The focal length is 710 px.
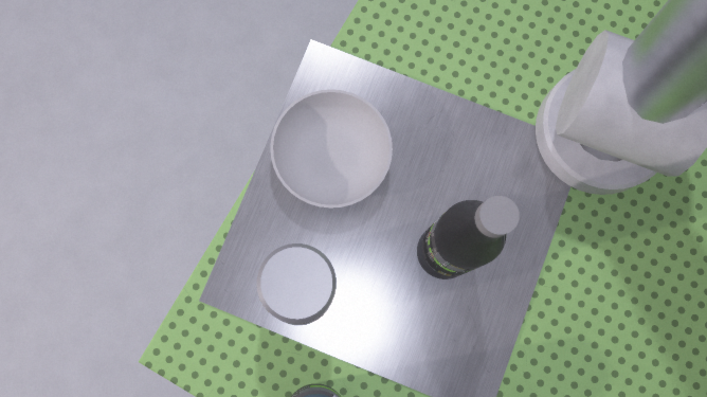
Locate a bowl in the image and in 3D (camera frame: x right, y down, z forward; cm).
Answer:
[331,148], at (-2.4, -5.5, 78.3)

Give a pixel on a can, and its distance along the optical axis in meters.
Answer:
[296,284], 0.646 meters

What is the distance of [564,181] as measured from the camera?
78.7 cm

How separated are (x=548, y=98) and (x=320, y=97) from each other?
0.245 meters

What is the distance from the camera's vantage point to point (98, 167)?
1451 millimetres

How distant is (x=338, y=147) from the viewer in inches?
30.84

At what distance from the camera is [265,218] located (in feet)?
2.518

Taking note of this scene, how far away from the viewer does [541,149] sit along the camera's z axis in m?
0.789

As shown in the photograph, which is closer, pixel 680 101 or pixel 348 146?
pixel 680 101

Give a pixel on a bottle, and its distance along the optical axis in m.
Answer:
(467, 236), 0.596 m

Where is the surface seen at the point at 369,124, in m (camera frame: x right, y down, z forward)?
(0.017, -0.080, 0.776)

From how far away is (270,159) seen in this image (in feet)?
2.561

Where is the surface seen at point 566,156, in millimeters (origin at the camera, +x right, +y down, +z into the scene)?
(224, -44, 763)

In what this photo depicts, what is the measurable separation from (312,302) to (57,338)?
3.081 ft

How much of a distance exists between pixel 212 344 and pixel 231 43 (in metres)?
0.924

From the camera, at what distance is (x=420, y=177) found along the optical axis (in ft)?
2.579

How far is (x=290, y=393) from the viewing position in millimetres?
735

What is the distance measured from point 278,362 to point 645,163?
415 mm
